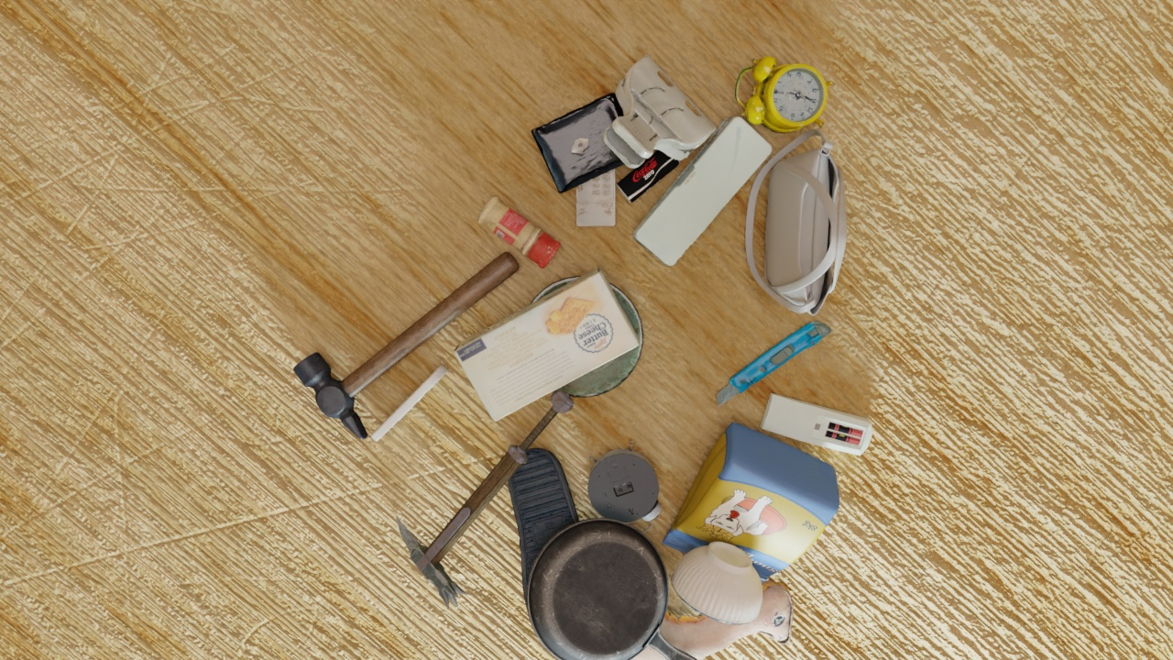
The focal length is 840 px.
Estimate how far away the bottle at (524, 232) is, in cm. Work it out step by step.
Edges: (484, 207), (554, 256)
True span ≈ 10.9 cm
Apparent span = √((554 − 484)² + (256 − 207)²) = 85 px
Depth = focal length × true span ÷ apparent span = 840 × 10.9 ÷ 85 = 107.7 cm
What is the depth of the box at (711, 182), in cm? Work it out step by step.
Edges: (755, 128), (648, 251)
True span ≈ 20.5 cm
Apparent span = √((755 − 648)² + (251 − 128)²) = 163 px
Depth = focal length × true span ÷ apparent span = 840 × 20.5 ÷ 163 = 105.6 cm
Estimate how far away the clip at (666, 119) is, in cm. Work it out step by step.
Edges: (617, 86), (685, 158)
True span ≈ 11.8 cm
Apparent span = √((685 − 617)² + (158 − 86)²) = 99 px
Depth = focal length × true span ÷ apparent span = 840 × 11.8 ÷ 99 = 100.1 cm
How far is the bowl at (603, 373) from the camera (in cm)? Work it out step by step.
Edges: (572, 276), (610, 391)
True span ≈ 15.7 cm
Apparent span = √((610 − 572)² + (391 − 276)²) = 121 px
Depth = focal length × true span ÷ apparent span = 840 × 15.7 ÷ 121 = 109.0 cm
